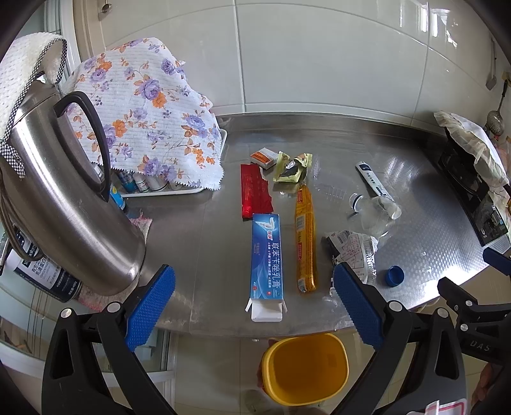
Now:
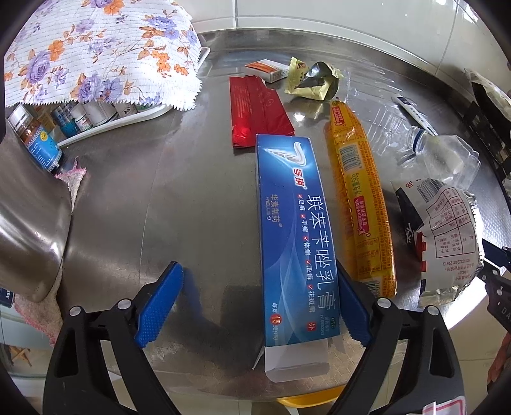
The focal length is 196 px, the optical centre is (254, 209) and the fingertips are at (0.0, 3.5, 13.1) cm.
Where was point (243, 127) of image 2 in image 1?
[247, 206]
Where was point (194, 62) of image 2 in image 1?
[217, 153]
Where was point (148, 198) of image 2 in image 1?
[195, 243]
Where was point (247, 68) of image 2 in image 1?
[252, 158]
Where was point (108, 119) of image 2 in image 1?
[162, 187]
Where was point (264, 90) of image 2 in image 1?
[260, 179]
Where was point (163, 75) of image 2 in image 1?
[200, 166]
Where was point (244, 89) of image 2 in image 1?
[249, 177]
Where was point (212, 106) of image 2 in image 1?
[230, 187]
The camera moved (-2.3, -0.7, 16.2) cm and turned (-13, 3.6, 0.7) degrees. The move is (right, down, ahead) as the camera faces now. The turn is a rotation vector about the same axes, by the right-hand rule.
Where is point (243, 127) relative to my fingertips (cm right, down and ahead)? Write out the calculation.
Match in image 1: (247, 206)
Lens distortion: too large to triangulate
Depth ~ 16.7 cm
Right of the camera ~ -1.0 cm
Down from the camera ~ -7.5 cm
From the fingertips = (right, down, depth) - fingertips = (-1.0, -7.5, 16.7) - (0.0, 3.5, 13.1) = (-1.0, -11.0, 3.6) cm
Would closing now pinch that exact spot? no
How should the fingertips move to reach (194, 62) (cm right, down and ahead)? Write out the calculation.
Match in image 1: (217, 153)
Lens distortion: too large to triangulate
Depth ~ 20.7 cm
Right of the camera ~ -8.3 cm
Down from the camera ~ -20.4 cm
From the fingertips = (right, down, depth) - fingertips = (-8.3, -20.4, 20.7) - (0.0, 3.5, 13.1) = (-8.3, -23.9, 7.6) cm
Would closing now pinch that exact spot? no
